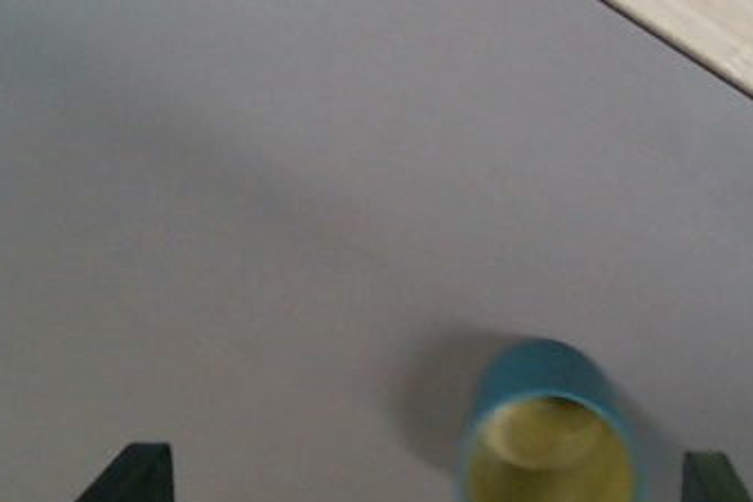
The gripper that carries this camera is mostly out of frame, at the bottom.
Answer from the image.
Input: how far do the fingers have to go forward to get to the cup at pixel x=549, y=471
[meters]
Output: 0.285 m
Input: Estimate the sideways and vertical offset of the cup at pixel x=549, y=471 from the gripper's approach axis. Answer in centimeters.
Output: 4.5 cm to the right / 12.4 cm down
